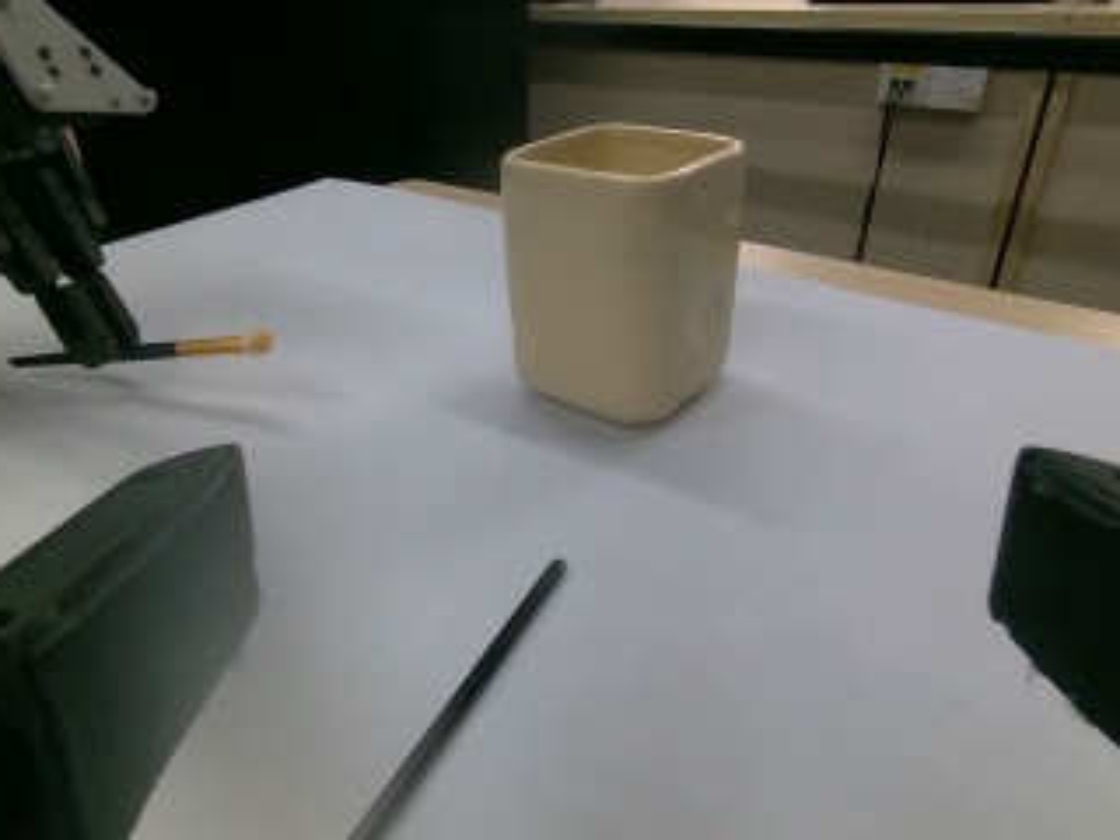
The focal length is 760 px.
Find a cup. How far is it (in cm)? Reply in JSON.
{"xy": [621, 194], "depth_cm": 27.5}
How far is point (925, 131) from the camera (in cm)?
134.0
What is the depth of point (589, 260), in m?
0.296
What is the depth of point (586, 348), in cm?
31.8
